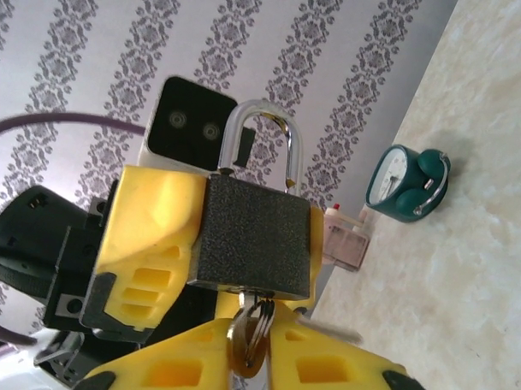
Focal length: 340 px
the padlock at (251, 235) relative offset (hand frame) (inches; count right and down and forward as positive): 0.0, -1.2, 0.2
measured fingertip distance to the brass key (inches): 0.4
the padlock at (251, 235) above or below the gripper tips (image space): above
